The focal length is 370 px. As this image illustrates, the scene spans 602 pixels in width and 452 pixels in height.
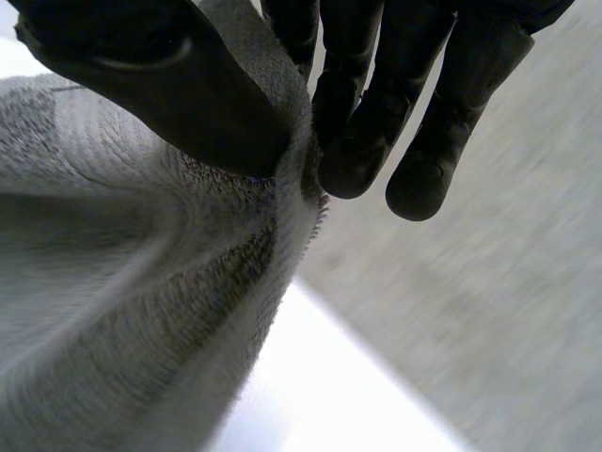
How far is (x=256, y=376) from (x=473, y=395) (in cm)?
34.3

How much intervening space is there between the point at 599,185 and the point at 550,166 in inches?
2.31

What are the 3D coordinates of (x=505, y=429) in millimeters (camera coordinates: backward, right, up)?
(-530, 301, -299)

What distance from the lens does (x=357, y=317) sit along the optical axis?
614 mm

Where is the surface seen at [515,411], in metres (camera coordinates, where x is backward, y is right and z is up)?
(-0.523, 0.311, -0.269)

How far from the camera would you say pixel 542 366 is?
19.85 inches

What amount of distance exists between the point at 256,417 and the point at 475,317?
34.3 cm

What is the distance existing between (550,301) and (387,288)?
0.220 m

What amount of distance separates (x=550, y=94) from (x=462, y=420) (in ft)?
1.566

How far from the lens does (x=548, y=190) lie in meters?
0.484

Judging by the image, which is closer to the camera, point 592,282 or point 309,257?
point 592,282

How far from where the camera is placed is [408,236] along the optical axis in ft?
1.861

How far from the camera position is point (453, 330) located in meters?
0.550

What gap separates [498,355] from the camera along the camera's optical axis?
52.7 centimetres

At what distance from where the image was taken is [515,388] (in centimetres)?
52.0

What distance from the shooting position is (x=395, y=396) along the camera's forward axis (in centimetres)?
54.2

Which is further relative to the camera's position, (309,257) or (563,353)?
(309,257)

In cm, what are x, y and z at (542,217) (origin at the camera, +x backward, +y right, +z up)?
(-48.9, 32.6, 0.8)

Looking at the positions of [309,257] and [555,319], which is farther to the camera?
[309,257]

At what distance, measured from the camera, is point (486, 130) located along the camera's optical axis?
0.510m

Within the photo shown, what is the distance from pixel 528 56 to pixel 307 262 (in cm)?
43.7
